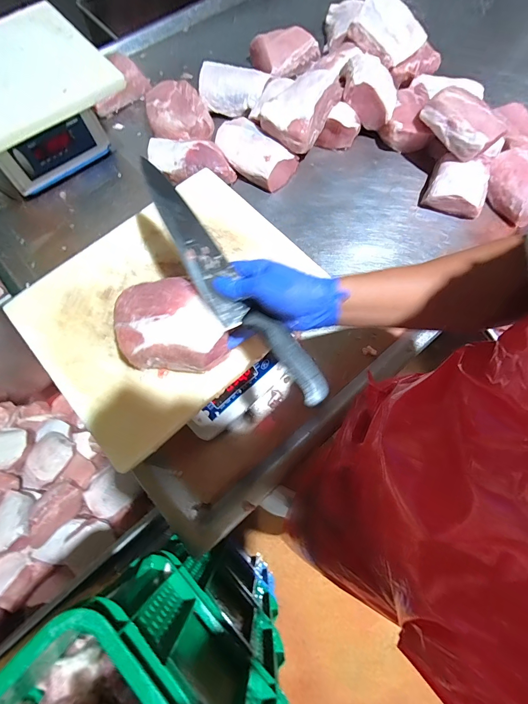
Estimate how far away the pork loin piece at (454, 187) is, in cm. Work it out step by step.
Edge pixels: (429, 178), (487, 192)
True size: about 13.0 cm
Apparent size = sqrt((487 - 429)^2 + (192 - 178)^2) = 60 px
Focal length: about 330 px
Depth = focal length * true size / apparent size = 330 * 13.0 / 60 = 71.5 cm
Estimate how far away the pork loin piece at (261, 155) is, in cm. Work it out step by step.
Edge pixels: (218, 128), (288, 181)
True size: about 20.2 cm
Apparent size = sqrt((288 - 218)^2 + (181 - 128)^2) = 88 px
Depth = focal length * true size / apparent size = 330 * 20.2 / 88 = 75.8 cm
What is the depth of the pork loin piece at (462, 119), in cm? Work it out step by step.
Edge pixels: (436, 93), (486, 149)
True size: about 15.7 cm
Apparent size = sqrt((486 - 436)^2 + (149 - 93)^2) = 75 px
Depth = focal length * true size / apparent size = 330 * 15.7 / 75 = 69.1 cm
